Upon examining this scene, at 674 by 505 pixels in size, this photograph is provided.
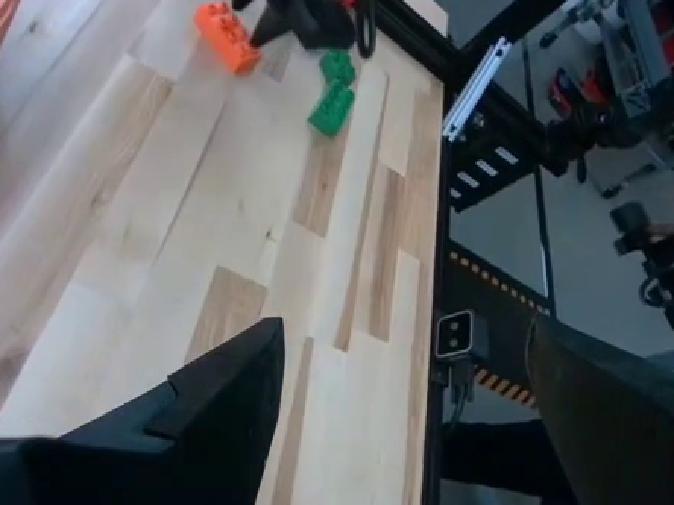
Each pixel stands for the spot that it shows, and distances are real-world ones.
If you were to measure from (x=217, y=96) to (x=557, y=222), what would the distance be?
2.524 meters

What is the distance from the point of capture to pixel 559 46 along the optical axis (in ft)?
11.270

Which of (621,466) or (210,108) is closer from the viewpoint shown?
(621,466)

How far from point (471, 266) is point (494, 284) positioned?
0.147 meters

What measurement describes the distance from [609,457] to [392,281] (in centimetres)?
42.5

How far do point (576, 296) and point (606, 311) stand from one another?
0.283 meters

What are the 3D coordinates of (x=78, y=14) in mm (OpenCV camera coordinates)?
(-207, -191, 402)

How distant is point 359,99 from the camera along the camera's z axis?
22.99 inches

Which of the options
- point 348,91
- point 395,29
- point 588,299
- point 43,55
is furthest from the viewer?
point 588,299

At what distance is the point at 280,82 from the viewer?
0.512m

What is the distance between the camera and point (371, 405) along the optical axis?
1.390 feet

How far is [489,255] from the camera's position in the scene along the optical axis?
210.2cm

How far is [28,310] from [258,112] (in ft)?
0.882

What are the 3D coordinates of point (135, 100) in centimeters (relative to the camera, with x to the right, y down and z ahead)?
(-16.2, -12.2, 40.3)

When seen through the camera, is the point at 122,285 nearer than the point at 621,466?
No

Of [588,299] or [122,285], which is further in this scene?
[588,299]

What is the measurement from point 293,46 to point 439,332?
35.0 cm

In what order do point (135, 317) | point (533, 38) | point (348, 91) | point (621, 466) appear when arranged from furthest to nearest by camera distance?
1. point (533, 38)
2. point (348, 91)
3. point (135, 317)
4. point (621, 466)

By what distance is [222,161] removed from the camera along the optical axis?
0.431 metres

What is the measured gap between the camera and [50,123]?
1.161 feet

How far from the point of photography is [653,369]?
7.5 cm

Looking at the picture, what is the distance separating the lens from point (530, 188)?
2.578 meters

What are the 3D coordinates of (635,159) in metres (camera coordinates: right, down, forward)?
(2.111, -0.656, 3.371)
